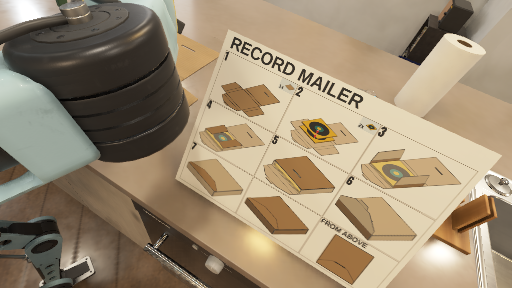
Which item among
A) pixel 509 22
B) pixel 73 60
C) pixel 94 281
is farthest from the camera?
pixel 509 22

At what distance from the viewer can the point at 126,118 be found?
162mm

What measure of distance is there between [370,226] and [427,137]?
0.520 feet

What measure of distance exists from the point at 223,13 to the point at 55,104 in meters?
1.041

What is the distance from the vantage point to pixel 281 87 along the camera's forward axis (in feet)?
1.257

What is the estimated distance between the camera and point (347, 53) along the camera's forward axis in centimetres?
101.0

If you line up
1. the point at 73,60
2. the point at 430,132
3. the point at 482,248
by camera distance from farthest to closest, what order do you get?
the point at 482,248 → the point at 430,132 → the point at 73,60

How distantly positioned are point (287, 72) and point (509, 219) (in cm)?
76.1

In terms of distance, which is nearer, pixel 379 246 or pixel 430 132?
pixel 430 132

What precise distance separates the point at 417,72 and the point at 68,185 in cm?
138.2

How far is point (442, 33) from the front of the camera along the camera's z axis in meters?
2.106

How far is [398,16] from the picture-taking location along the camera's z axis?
8.273 feet

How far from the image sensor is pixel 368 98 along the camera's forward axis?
0.346 meters

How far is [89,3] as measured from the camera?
0.843 feet

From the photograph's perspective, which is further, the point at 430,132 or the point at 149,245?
the point at 149,245

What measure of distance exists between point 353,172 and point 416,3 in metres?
2.857

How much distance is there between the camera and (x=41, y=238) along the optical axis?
756 millimetres

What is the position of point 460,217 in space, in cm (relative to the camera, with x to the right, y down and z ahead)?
(44.2, 15.9, 52.3)

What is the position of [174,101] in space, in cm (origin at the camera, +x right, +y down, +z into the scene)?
(-6.3, -3.3, 18.8)

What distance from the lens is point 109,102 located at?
15.1cm

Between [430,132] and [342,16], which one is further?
[342,16]

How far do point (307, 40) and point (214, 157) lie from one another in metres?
0.788

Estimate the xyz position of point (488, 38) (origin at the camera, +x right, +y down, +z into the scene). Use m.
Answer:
(1.772, -0.804, 1.844)
